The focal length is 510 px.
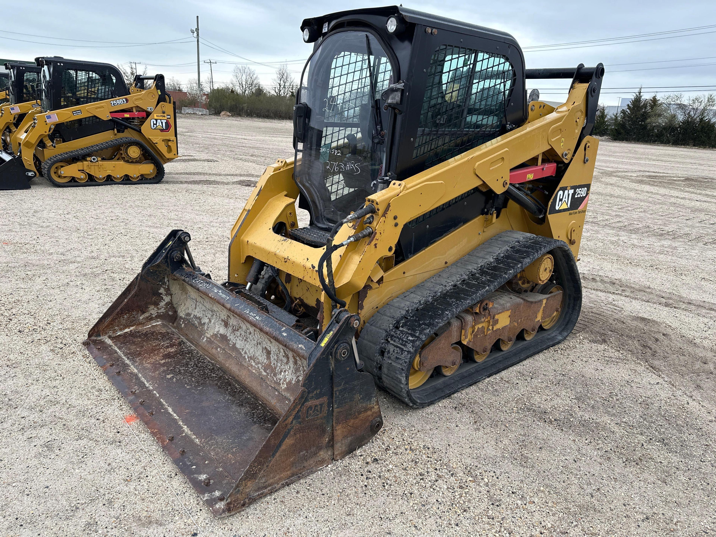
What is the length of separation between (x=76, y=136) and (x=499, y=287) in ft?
32.7

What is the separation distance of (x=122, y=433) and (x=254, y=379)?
2.62ft

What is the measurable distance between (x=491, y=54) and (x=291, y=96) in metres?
39.3

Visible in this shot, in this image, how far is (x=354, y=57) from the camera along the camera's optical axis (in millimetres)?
3498

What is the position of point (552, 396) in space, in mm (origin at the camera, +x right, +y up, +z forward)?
(1358, -893, 3588)

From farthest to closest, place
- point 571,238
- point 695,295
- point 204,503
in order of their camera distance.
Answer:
point 695,295, point 571,238, point 204,503

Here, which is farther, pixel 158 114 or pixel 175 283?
pixel 158 114

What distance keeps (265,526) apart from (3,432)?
1.71 m

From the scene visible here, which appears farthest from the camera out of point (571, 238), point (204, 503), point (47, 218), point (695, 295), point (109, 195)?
point (109, 195)

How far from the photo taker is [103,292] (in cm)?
504

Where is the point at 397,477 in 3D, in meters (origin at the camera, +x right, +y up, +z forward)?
(0.21, -1.10, 2.71)

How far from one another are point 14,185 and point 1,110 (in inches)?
169

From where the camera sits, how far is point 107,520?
2357mm

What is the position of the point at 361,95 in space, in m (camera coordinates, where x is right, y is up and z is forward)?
(0.02, 1.17, 3.47)

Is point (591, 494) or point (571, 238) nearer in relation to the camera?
point (591, 494)

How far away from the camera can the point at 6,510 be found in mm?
2387

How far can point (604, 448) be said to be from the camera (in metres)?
3.05

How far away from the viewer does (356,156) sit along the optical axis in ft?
11.7

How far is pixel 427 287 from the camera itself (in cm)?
349

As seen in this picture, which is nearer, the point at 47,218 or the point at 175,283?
the point at 175,283

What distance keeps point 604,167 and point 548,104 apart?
47.5 feet

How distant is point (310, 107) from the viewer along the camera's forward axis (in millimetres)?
3896

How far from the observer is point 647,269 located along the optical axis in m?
6.60
